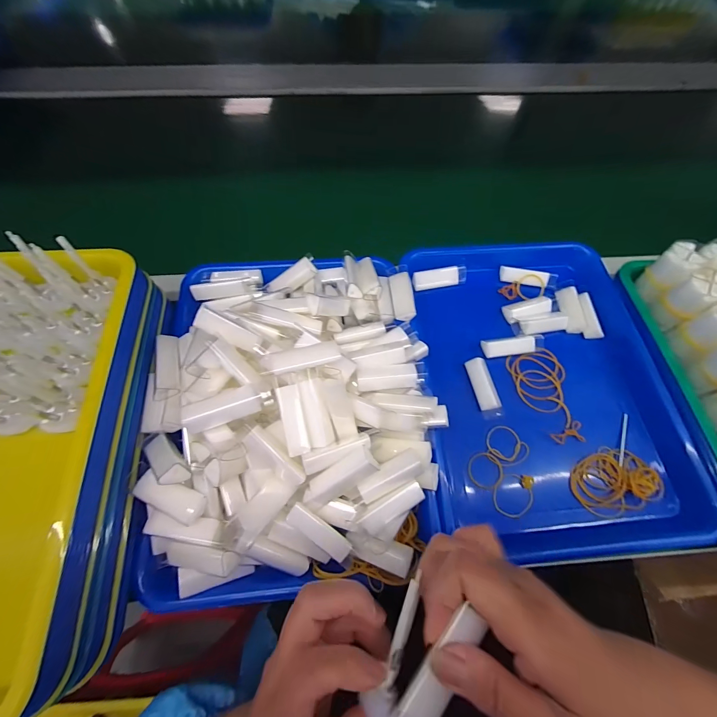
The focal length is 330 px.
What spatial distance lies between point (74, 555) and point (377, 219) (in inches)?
29.30

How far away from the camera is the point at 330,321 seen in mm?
333

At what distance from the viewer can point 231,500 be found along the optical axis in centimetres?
27.4

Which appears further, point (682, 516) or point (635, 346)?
point (635, 346)

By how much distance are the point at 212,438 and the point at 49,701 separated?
164 mm

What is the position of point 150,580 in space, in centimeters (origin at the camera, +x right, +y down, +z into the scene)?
(-16.0, 17.1, 25.3)

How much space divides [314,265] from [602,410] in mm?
353

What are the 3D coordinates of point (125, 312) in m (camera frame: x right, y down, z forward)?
(-0.201, -0.040, 0.283)

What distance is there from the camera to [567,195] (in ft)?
1.951

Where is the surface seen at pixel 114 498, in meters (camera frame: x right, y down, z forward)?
(-0.183, 0.105, 0.246)

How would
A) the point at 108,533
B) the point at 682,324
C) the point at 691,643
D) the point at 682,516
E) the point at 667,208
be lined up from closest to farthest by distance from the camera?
1. the point at 108,533
2. the point at 682,516
3. the point at 682,324
4. the point at 667,208
5. the point at 691,643

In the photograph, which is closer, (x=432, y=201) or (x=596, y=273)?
(x=596, y=273)

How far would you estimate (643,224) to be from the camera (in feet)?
1.703

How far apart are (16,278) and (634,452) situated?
0.590 meters

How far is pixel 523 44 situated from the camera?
1.057 metres

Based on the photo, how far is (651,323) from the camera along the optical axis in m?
0.359

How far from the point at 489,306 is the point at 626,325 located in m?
0.149

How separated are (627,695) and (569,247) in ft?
1.342

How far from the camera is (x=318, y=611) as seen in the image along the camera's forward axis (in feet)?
0.554

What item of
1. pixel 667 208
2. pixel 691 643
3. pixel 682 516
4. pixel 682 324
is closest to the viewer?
pixel 682 516

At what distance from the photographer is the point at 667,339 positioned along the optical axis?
348 millimetres

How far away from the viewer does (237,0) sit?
0.863 m
